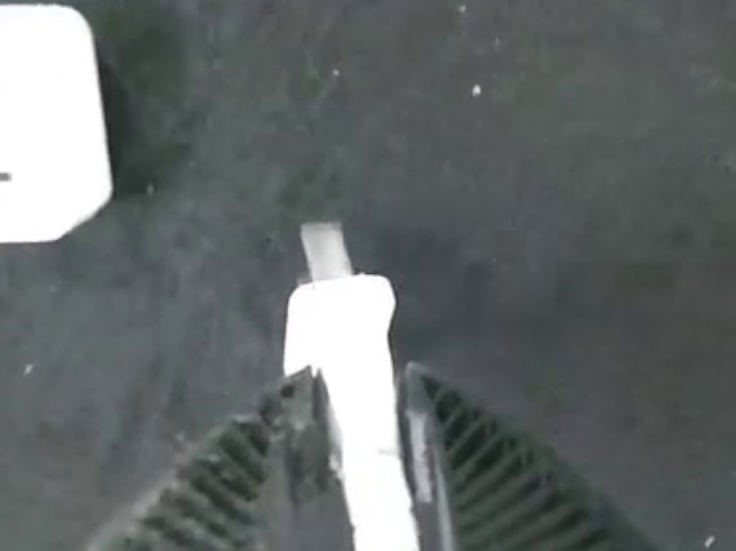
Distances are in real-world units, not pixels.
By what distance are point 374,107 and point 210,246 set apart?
0.034 m

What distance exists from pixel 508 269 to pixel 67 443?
0.257 feet

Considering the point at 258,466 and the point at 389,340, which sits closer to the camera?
the point at 258,466

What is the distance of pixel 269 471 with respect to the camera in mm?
106

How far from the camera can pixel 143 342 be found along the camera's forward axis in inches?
5.63

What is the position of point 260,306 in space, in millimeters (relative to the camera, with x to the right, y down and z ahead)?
(-17, 5, 142)

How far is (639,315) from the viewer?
0.145 metres

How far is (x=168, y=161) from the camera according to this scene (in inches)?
5.32

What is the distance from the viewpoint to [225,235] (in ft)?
0.455

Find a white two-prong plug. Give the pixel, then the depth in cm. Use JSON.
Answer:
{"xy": [344, 330], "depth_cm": 12.1}

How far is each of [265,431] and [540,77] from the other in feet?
0.223

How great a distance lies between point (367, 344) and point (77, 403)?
2.12 inches

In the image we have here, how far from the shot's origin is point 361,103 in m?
0.134

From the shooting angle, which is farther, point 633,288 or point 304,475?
point 633,288

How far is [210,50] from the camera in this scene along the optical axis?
0.430ft

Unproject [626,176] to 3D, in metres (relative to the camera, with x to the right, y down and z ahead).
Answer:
(0.042, -0.016, 0.138)

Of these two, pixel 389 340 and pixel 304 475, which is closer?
pixel 304 475

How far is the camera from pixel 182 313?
142 mm
